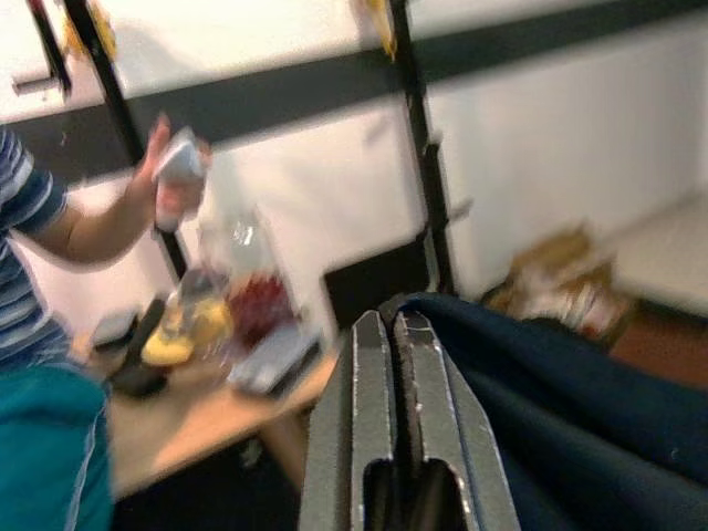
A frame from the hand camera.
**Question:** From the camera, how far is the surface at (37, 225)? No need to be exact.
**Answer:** approx. 671 mm

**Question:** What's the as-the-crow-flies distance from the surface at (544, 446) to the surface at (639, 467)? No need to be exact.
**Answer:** approx. 18 mm

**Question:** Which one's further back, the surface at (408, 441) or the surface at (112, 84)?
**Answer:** the surface at (112, 84)

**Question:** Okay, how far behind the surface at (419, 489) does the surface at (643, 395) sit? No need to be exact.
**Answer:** approx. 35 mm

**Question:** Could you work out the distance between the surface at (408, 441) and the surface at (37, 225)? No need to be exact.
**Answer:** approx. 773 mm

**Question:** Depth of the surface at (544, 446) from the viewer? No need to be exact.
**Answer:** approx. 95 mm

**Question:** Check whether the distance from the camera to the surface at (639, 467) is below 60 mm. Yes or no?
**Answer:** no

